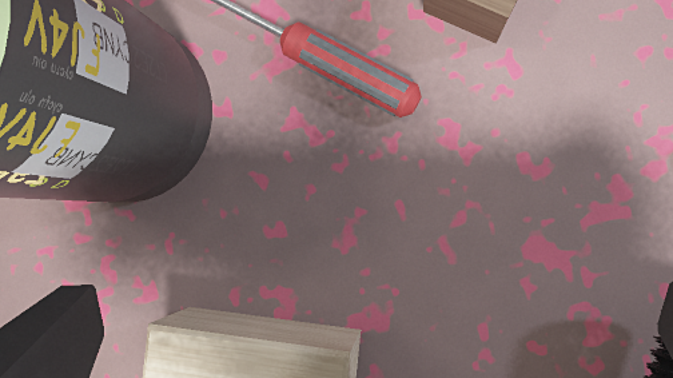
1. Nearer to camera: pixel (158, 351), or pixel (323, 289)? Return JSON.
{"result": "pixel (158, 351)"}
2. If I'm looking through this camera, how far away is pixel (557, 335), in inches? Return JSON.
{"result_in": 8.1}
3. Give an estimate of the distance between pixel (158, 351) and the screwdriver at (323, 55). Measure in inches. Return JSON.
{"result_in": 4.4}
